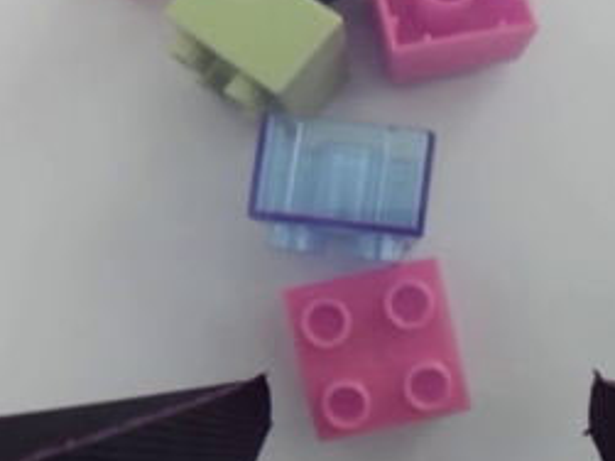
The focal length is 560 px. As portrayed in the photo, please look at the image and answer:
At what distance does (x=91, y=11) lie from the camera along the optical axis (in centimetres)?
14.1

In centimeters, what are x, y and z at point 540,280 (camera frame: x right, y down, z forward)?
(5.3, 1.2, 11.9)

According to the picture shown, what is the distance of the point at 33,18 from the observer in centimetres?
14.4

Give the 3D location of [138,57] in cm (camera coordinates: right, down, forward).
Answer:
(-4.6, -4.5, 13.7)

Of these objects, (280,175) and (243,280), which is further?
(243,280)

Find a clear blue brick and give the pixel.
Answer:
(341, 180)

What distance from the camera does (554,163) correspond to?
121 millimetres

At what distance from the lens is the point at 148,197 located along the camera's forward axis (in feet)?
0.437

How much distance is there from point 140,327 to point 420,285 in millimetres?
70

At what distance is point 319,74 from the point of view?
111mm

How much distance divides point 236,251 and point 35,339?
0.062 metres

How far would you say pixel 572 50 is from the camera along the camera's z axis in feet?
0.401

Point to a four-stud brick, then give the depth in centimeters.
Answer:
[381,346], 10.4 centimeters

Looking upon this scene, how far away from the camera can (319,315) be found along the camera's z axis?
4.15 inches

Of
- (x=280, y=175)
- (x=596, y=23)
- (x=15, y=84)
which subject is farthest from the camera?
(x=15, y=84)

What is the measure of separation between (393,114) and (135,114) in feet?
0.212

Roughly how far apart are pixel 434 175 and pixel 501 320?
0.037 metres

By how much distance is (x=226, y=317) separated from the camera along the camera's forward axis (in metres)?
0.128
